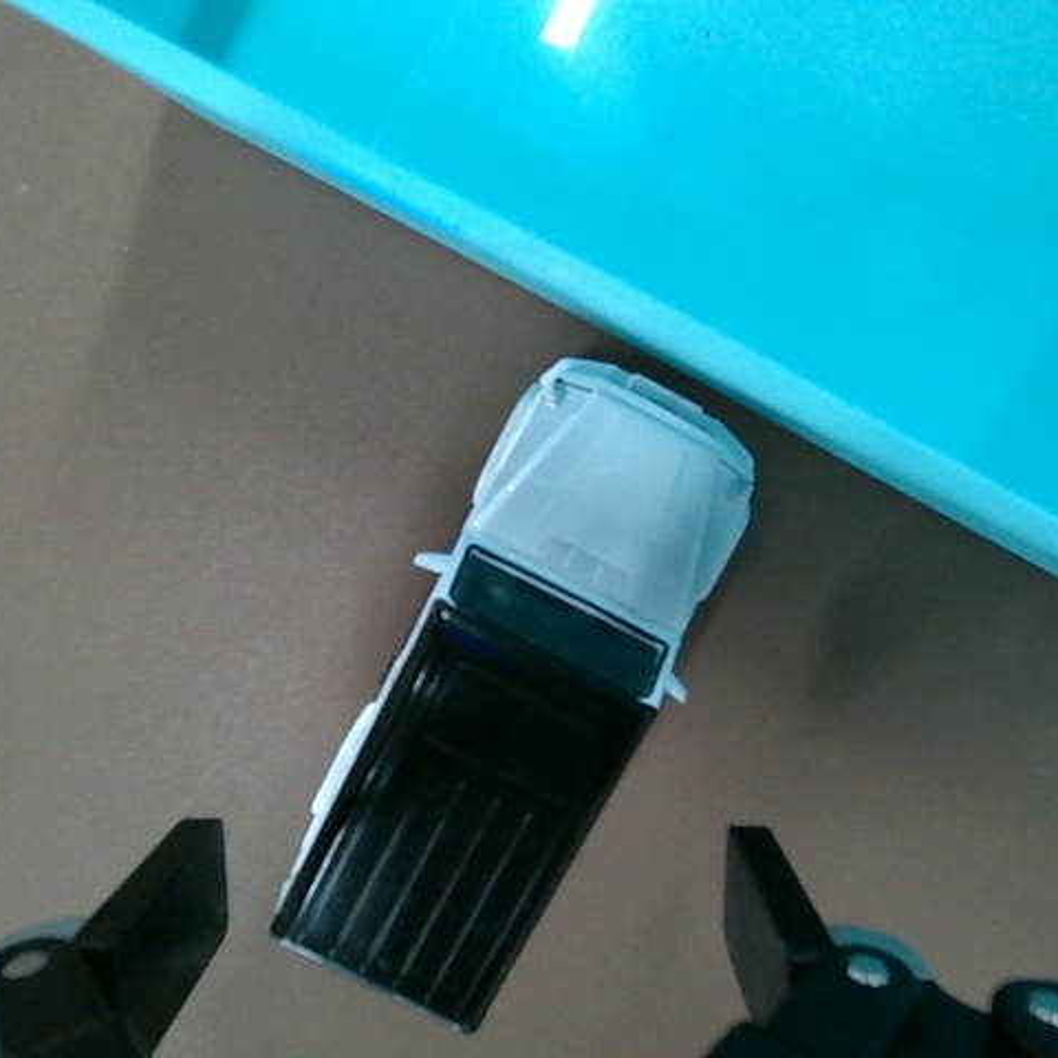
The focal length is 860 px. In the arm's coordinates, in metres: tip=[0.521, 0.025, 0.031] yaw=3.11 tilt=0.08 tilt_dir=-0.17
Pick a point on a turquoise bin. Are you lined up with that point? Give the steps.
Turquoise bin: at (933, 230)
Where the gripper would land: (482, 843)
Offset right in the image ≈ 0.094 m
Offset up in the image ≈ 0.119 m
Image right, in the arm's axes = (cos(yaw), sin(yaw)) = (cos(3.11), sin(3.11)) = (-1.000, 0.032)
Image up, in the arm's axes = (-sin(yaw), cos(yaw)) = (-0.032, -1.000)
Move = offset right × image right + offset up × image up = 0.094 × (-1.000, 0.032) + 0.119 × (-0.032, -1.000) = (-0.098, -0.116) m
Goal = tip + move = (0.521, 0.025) + (-0.098, -0.116) = (0.423, -0.091) m
Distance to move = √((-0.098)² + (-0.116)²) = 0.152 m
Lined up (within 0.02 m)? 0.152 ≥ 0.02, so no
